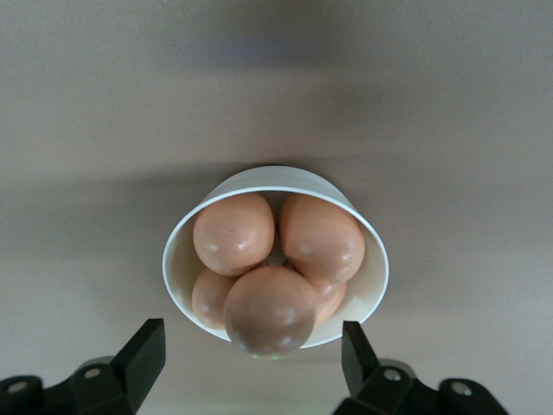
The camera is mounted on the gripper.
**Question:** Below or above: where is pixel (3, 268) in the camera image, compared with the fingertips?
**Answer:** above

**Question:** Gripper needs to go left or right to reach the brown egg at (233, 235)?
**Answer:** left

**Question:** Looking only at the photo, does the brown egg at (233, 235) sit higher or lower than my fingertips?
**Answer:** higher

